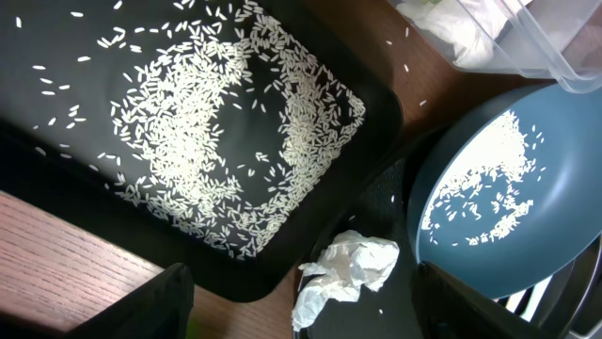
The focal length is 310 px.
(1) From the camera's view, is it false that the white tissue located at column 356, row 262 is to the left of the gripper?
Solution: yes
(2) Suppose the picture were reflected as in a mirror. Where would the white tissue sit relative to the gripper, right or left?
Solution: left
